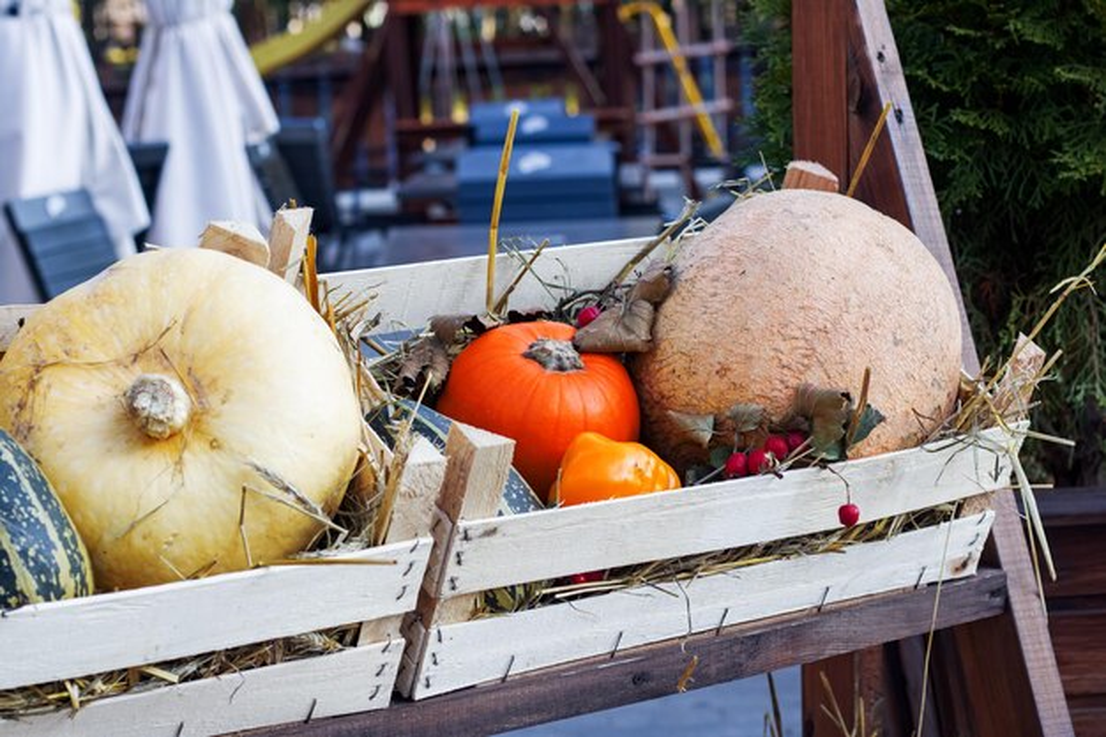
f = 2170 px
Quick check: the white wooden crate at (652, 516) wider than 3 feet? no
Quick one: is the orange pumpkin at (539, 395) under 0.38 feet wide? no
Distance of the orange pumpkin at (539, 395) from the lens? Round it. about 6 feet
